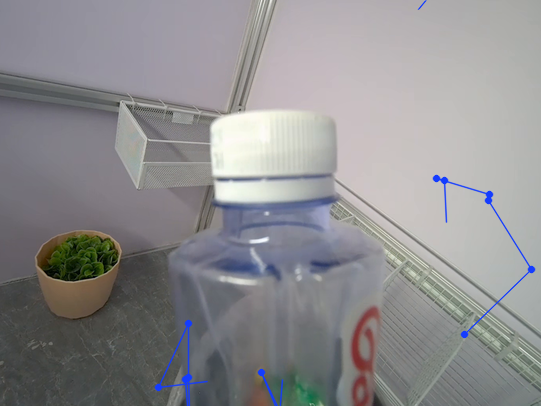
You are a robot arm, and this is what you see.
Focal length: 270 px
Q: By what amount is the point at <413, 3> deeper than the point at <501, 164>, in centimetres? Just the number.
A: 6
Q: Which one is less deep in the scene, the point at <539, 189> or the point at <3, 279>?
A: point at <539, 189>
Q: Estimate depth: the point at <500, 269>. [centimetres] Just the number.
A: 36
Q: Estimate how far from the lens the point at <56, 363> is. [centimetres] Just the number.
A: 49
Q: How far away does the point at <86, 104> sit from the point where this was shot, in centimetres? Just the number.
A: 50
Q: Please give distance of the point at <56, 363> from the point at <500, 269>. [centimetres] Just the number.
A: 74
